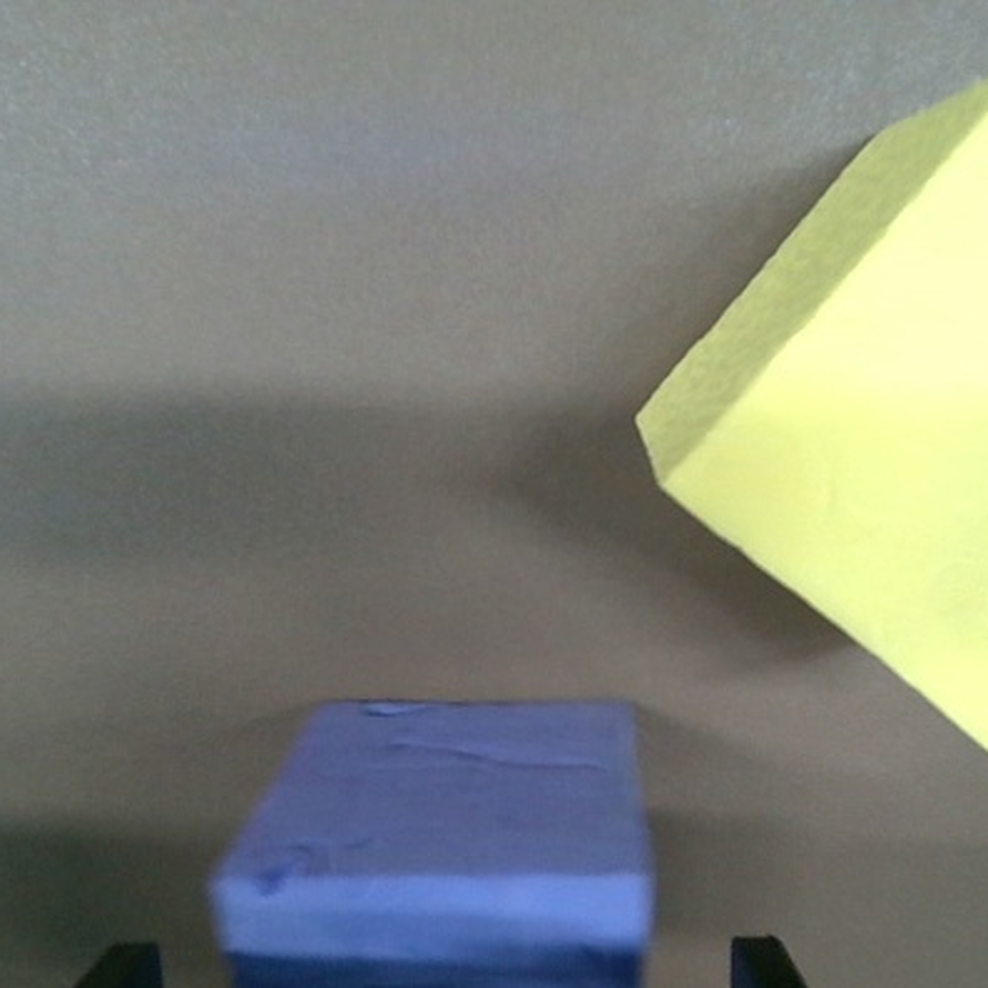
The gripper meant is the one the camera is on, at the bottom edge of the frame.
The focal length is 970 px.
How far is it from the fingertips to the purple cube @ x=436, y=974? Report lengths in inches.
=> 1.4 inches
